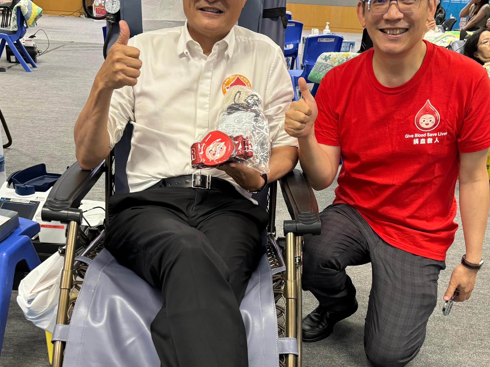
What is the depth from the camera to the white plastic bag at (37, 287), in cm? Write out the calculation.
Edges: (57, 251), (47, 331)
Real size across the line of sight ≈ 22.4 cm
Apparent size = sqrt((57 - 47)^2 + (331 - 251)^2) = 81 px
Focal length ≈ 630 px
Depth = focal length * real size / apparent size = 630 * 22.4 / 81 = 174.2 cm
